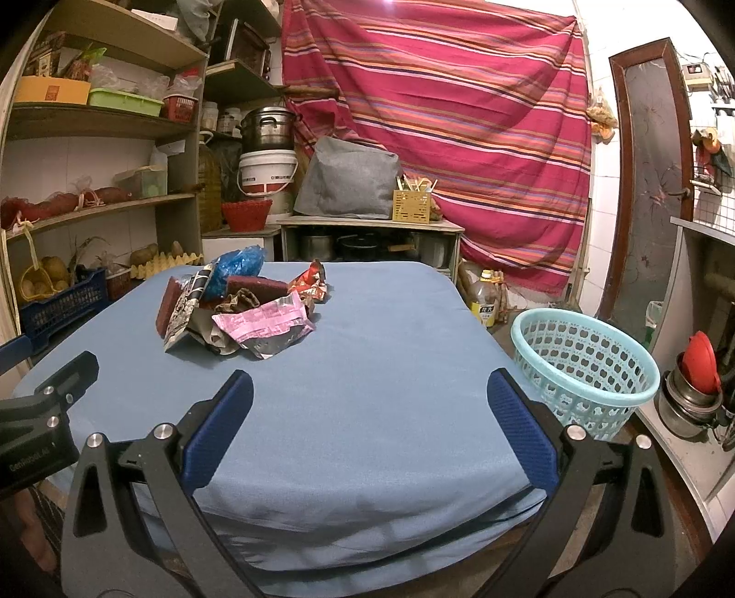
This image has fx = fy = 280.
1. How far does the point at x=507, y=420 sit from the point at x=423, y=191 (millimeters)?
1126 mm
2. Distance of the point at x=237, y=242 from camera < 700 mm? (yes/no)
no
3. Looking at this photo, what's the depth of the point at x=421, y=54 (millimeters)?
1084 mm
